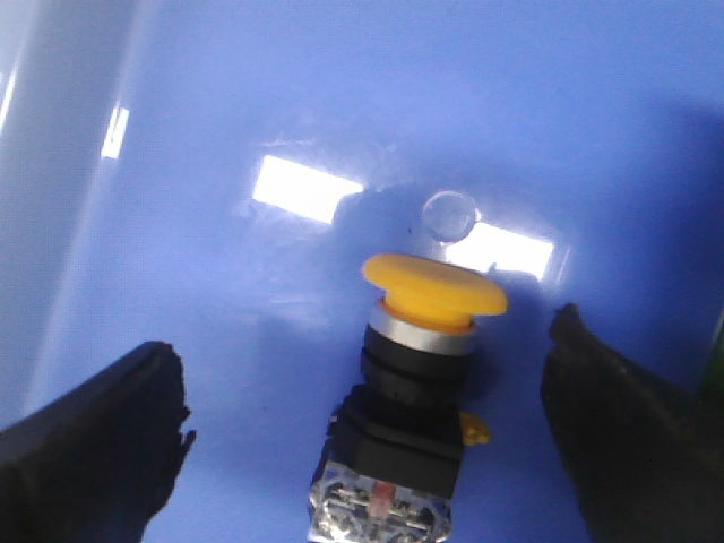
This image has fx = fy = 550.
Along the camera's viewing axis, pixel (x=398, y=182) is 0.17 metres out.
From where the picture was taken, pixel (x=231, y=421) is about 0.17 metres away.
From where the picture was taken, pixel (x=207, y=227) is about 0.17 metres away.
